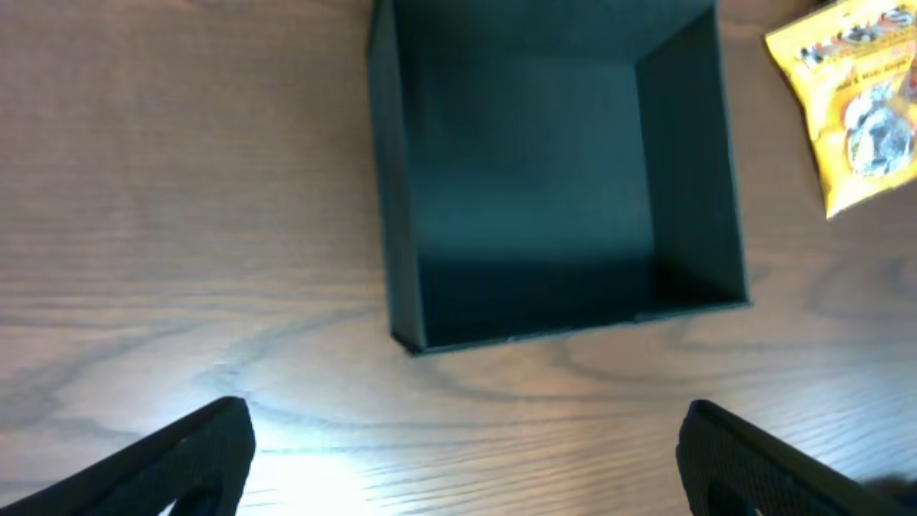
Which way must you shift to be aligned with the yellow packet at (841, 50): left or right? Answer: Right
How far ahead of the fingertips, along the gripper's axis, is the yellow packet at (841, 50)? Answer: About 32.4 centimeters
